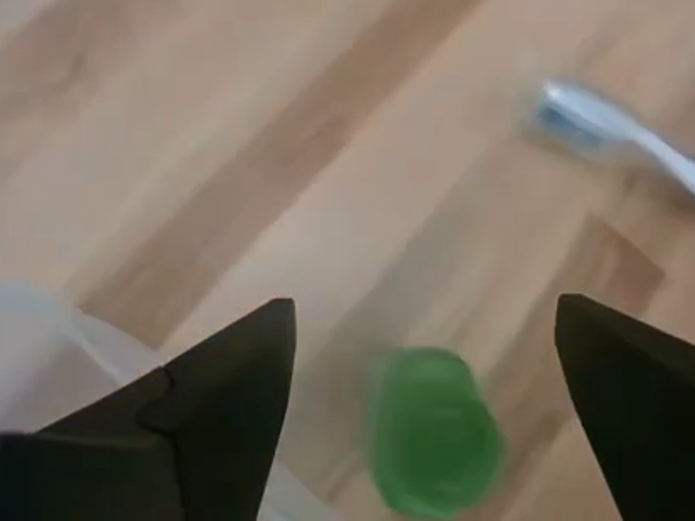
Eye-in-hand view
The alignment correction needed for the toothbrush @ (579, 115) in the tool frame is 2.5 in to the right and 0.9 in up.
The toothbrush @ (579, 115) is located 5.0 in from the end effector's fingertips.
